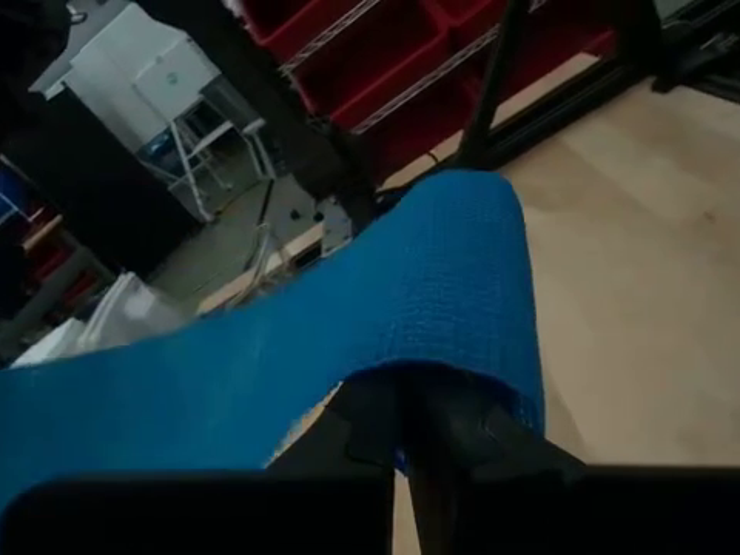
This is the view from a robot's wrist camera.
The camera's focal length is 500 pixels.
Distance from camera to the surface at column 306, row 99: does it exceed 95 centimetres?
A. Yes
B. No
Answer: A.
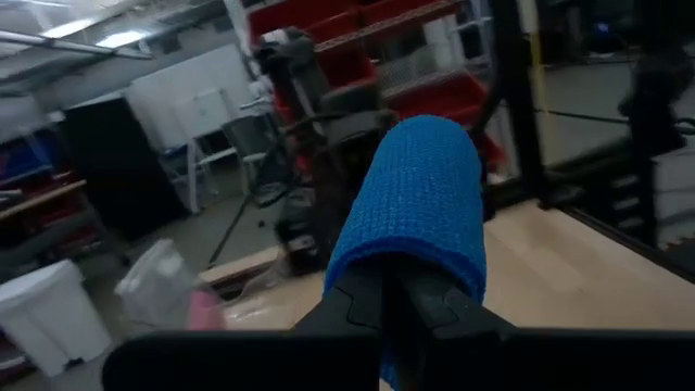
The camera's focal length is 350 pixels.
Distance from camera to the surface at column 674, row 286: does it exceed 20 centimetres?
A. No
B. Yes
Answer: B.
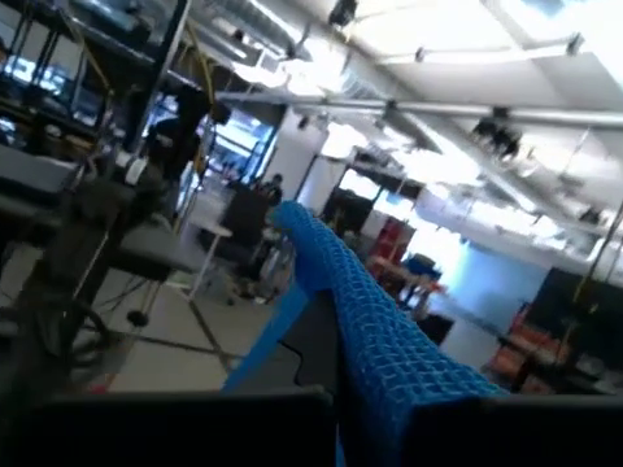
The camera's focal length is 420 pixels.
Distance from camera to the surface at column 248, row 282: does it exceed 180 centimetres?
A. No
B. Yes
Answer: B.
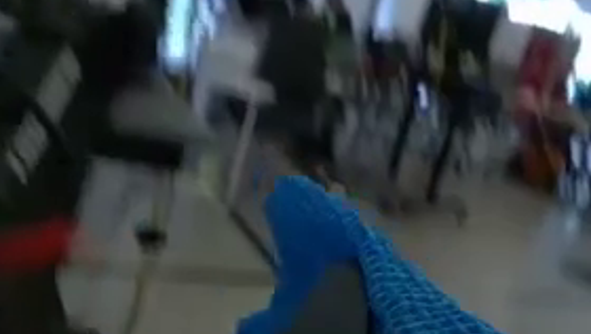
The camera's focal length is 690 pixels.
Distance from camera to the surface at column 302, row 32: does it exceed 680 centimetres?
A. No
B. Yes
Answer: A.
